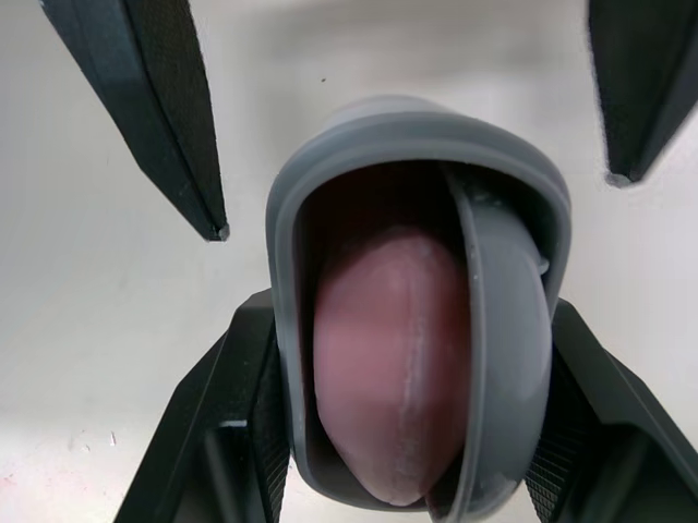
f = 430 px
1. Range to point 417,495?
It's 61 mm away.
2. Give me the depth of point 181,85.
Depth: 71 mm.
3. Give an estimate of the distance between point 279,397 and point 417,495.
Straight line: 24 mm.
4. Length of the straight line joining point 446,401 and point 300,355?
approx 21 mm
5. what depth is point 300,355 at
About 62 mm from the camera.
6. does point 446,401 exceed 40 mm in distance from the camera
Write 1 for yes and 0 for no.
1
